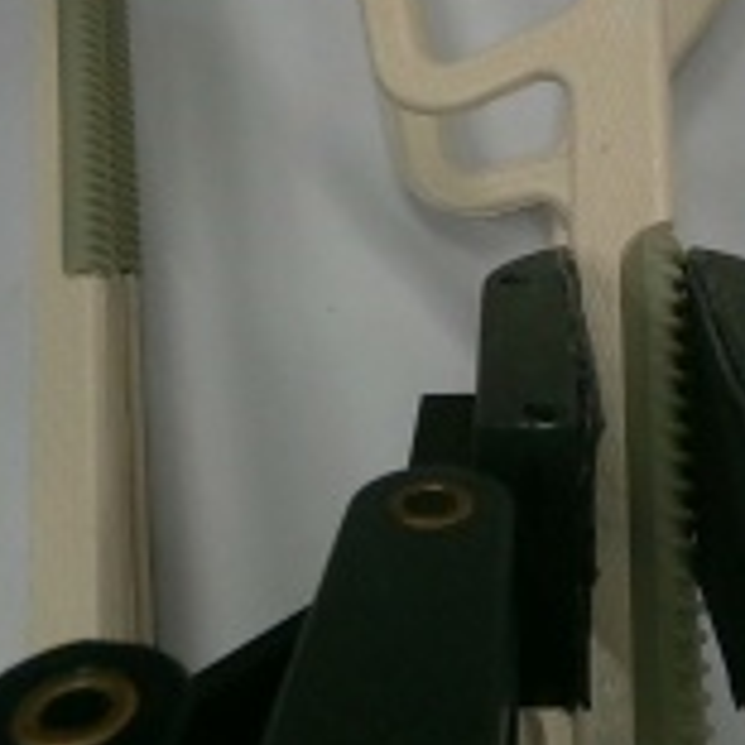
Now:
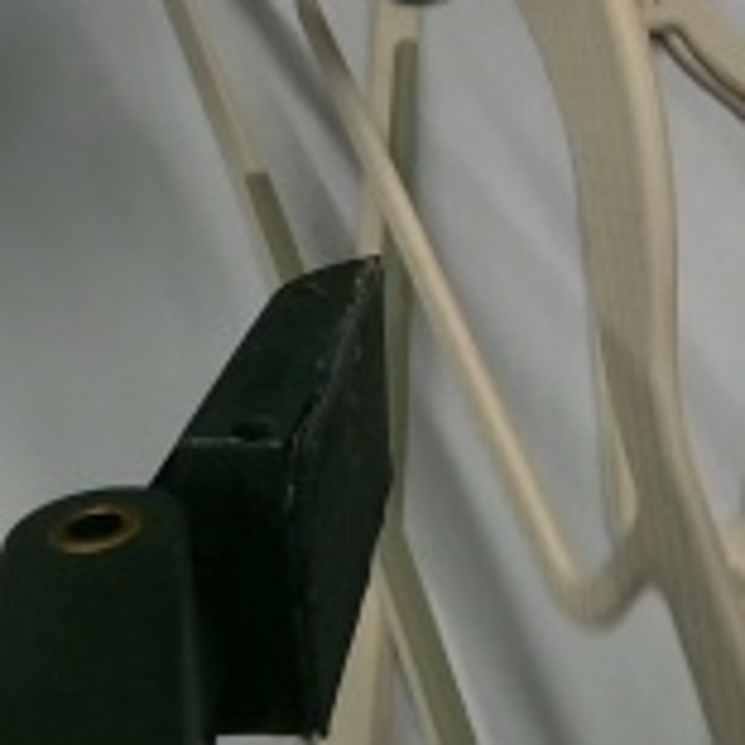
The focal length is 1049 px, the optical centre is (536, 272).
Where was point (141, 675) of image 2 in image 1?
on the gripper
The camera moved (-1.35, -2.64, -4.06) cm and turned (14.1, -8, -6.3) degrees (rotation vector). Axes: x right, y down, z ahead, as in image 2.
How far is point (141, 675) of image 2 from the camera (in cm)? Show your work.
Match in image 1: it moves with the camera, so can't triangulate
Depth by eye ≈ 5.6 cm
